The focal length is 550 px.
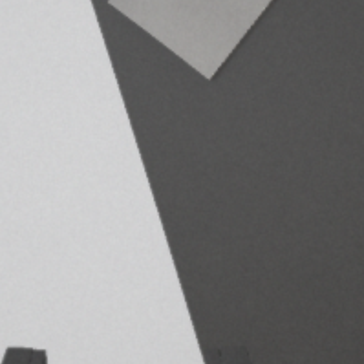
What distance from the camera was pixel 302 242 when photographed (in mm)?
312

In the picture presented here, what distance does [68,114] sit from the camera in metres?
0.33

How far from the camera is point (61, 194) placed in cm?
33.8

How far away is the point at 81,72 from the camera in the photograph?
0.32 m

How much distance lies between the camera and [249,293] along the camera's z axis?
0.33 m

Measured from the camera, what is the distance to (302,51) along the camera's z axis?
0.29m

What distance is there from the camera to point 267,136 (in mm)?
304

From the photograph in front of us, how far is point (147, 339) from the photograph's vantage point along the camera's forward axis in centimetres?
34.6
